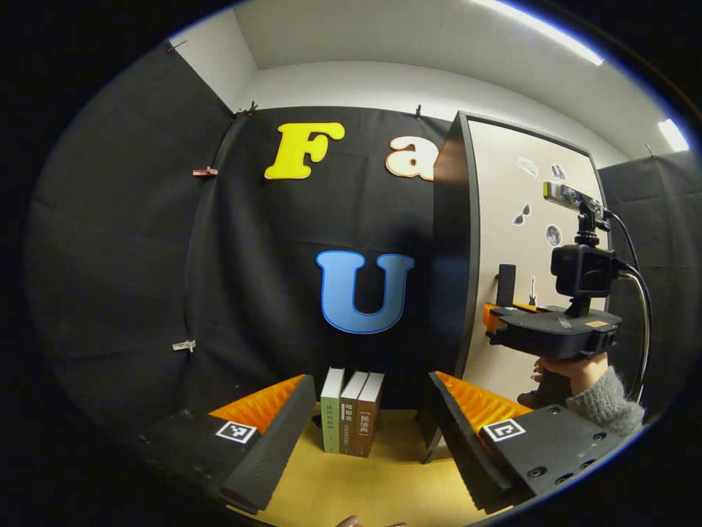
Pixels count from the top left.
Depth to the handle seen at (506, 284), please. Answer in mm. 305 millimetres
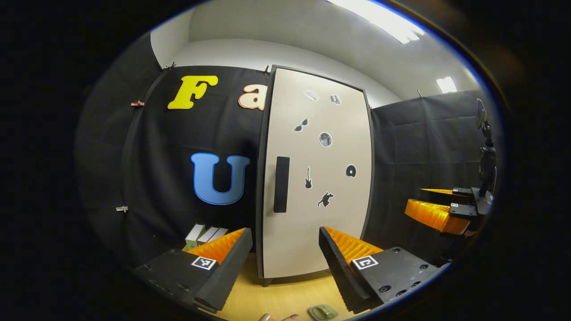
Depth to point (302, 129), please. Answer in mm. 392 millimetres
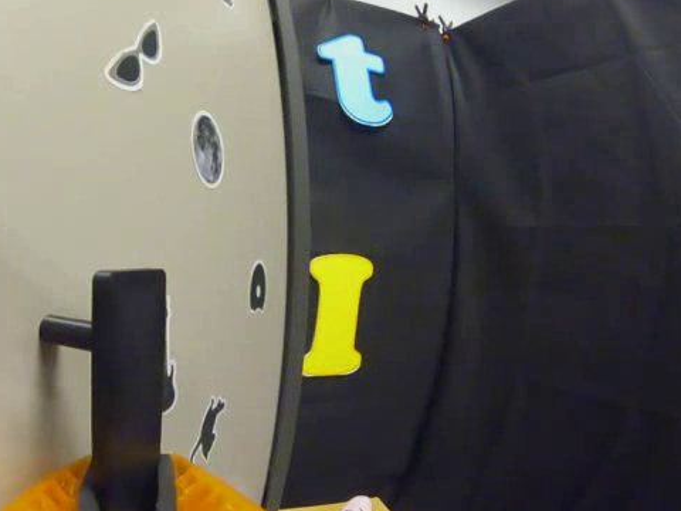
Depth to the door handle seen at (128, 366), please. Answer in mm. 101 millimetres
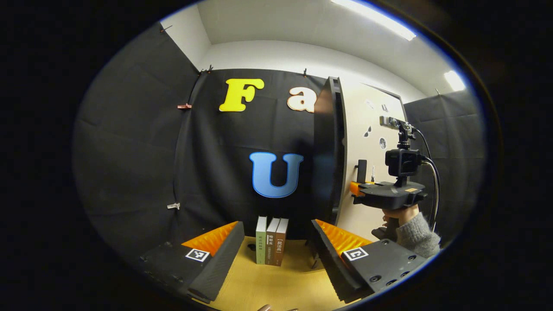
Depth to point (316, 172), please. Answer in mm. 633 millimetres
